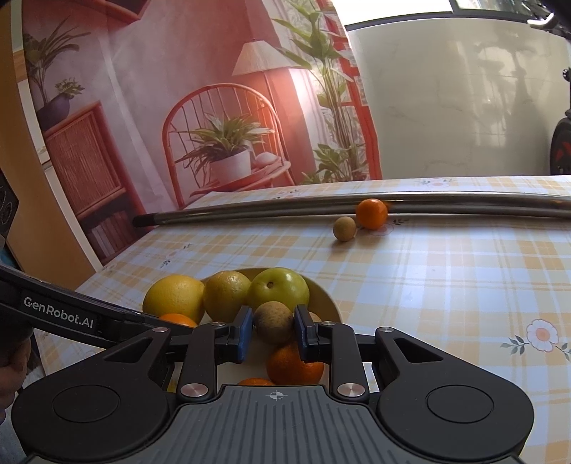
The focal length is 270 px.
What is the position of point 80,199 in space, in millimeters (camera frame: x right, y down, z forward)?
(-569, -149, 623)

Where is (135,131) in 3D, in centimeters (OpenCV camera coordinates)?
(-40.7, -34.9, 65.3)

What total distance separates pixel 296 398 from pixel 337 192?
0.422 metres

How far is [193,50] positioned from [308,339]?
90.1 centimetres

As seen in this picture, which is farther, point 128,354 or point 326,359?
point 326,359

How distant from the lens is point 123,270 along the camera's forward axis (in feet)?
1.417

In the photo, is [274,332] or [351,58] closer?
[274,332]

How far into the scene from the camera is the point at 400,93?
102.4 centimetres

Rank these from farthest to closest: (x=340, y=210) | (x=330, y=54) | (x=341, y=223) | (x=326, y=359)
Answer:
(x=330, y=54) > (x=340, y=210) > (x=341, y=223) > (x=326, y=359)

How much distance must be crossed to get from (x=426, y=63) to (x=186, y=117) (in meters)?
1.107

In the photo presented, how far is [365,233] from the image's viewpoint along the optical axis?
0.988 ft

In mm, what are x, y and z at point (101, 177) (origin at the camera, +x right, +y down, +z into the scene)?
(-503, -210, 640)

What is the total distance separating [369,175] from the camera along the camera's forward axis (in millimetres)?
1141

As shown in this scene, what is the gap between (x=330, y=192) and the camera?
1.485ft

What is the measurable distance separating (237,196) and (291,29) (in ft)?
2.461

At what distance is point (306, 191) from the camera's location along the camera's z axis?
49.2 cm

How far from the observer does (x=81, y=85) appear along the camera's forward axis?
20.11 inches

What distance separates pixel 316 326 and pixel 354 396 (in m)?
0.056

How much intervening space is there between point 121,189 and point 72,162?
0.605 ft

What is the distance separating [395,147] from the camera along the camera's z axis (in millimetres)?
1186

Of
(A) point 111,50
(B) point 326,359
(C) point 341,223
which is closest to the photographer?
(B) point 326,359

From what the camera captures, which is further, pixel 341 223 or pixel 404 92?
pixel 404 92

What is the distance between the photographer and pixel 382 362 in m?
0.074
